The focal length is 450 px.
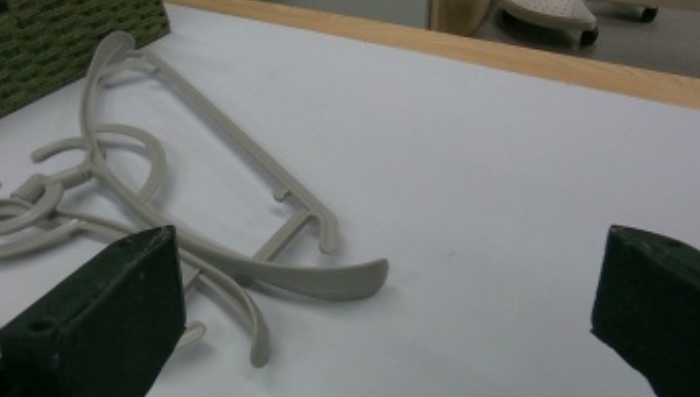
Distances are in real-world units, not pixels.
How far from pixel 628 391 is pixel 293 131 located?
0.275 metres

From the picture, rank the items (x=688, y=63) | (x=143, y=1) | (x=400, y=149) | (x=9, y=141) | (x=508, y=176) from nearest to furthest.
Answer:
(x=508, y=176) → (x=400, y=149) → (x=9, y=141) → (x=143, y=1) → (x=688, y=63)

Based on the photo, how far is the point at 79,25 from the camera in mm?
440

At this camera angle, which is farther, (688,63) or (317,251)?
(688,63)

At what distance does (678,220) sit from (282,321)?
9.41 inches

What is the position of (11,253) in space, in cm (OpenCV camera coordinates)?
(-20.9, 3.4, 27.4)

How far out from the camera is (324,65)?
43.9 centimetres

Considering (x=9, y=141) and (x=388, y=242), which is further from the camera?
(x=9, y=141)

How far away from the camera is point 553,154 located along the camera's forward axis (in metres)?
0.319

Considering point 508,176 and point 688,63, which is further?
point 688,63

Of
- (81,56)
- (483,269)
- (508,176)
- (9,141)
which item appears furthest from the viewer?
(81,56)

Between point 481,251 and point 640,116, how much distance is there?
191 millimetres

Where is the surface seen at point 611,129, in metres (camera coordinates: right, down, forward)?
(0.194, -0.051, 0.335)

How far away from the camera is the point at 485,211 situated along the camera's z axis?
28.3 centimetres

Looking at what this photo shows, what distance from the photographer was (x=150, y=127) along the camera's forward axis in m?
0.382

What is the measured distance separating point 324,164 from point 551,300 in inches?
6.89

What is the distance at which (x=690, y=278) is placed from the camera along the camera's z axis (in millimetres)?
71

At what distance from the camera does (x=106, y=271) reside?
7.2 cm

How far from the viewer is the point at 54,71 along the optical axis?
43.5 cm

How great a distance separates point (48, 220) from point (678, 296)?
341mm

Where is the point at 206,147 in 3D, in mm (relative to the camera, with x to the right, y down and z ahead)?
(-113, -40, 354)

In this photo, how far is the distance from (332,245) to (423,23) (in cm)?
140.5

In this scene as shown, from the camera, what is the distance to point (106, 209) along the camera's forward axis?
30.8cm
